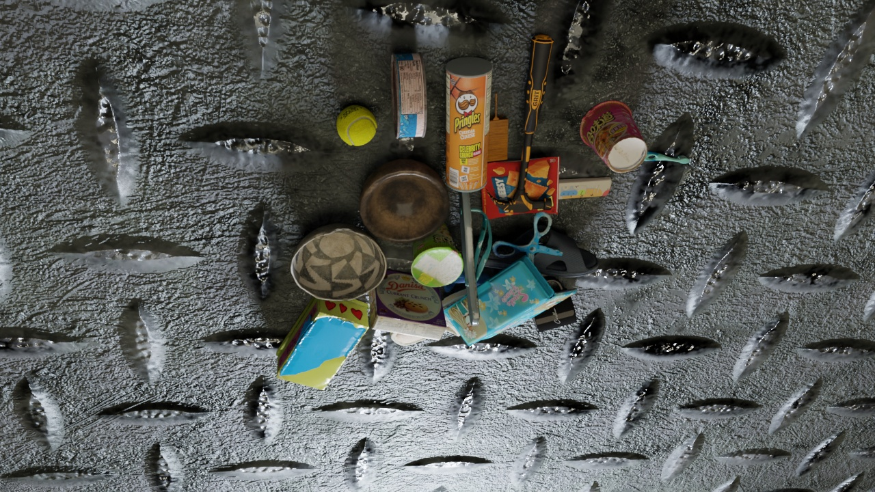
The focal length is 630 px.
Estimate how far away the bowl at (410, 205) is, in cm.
113.7
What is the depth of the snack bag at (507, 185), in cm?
117.7
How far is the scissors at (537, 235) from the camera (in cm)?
118.4
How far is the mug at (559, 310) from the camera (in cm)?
137.1
